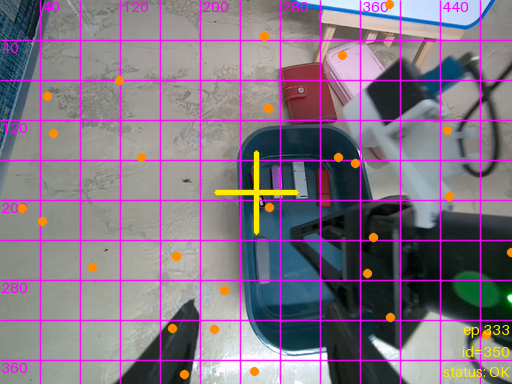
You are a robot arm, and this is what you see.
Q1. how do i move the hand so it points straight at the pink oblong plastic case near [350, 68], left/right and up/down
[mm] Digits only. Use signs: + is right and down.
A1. 140, -94

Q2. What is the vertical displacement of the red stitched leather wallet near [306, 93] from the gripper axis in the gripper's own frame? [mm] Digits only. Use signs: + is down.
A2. -59

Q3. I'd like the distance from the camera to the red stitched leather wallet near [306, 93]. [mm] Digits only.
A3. 362

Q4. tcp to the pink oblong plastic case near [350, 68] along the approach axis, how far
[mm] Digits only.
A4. 349

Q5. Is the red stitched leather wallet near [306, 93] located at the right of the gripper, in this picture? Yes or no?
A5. yes

